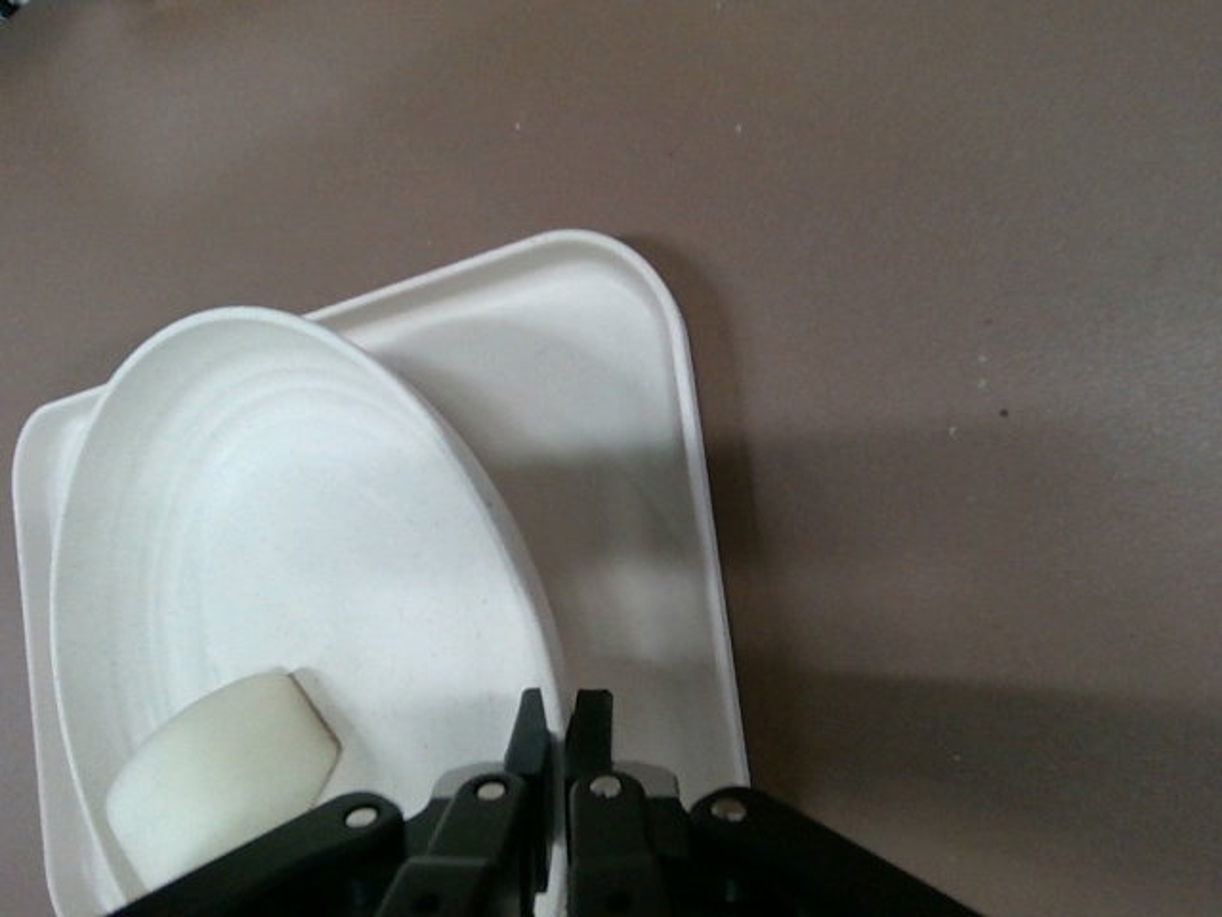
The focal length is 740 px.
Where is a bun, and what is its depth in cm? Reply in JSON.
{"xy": [216, 774], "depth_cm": 20.3}
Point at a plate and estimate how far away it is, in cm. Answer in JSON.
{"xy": [289, 554], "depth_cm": 20.9}
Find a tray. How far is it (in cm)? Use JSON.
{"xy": [631, 497], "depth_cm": 18.6}
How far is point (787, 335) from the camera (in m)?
0.170
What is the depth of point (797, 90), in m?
0.168
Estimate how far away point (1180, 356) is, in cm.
13.6
